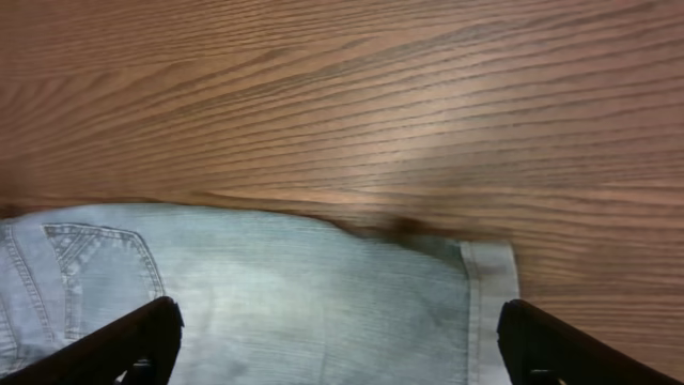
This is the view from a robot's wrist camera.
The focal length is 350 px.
[request] Left/right offset of the denim with respect to the end effector? (in centimetres)
[reply] 1.9 left
[request] Would the hand remain short of the denim following a 30 cm forward move along its axis? Reply YES or NO.
[reply] NO
